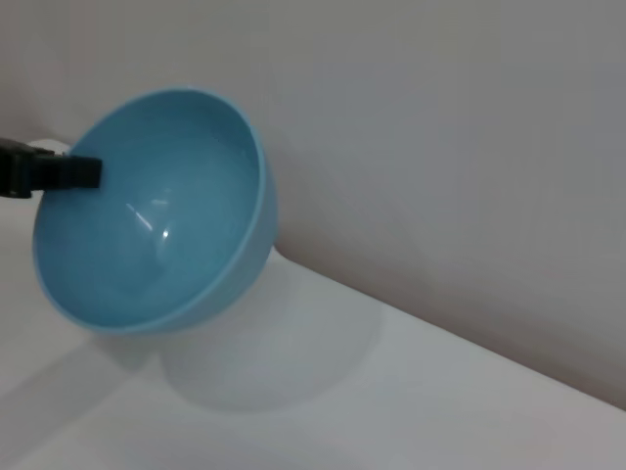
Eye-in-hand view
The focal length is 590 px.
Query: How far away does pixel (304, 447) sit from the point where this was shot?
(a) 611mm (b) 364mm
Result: (b) 364mm
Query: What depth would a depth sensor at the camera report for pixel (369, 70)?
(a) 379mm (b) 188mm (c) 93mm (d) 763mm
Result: (a) 379mm
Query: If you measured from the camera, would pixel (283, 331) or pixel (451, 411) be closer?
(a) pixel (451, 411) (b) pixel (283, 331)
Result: (a) pixel (451, 411)
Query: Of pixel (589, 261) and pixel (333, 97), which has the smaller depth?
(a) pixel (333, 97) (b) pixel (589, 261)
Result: (b) pixel (589, 261)
